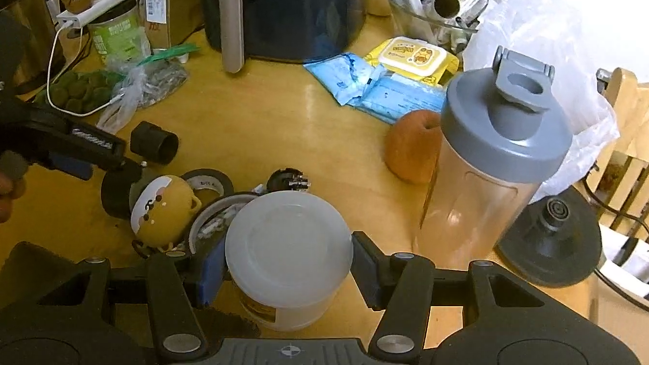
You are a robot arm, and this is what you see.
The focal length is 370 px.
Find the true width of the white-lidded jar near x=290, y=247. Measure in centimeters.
4.7cm.

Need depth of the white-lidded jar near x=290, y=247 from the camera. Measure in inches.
5.3in.

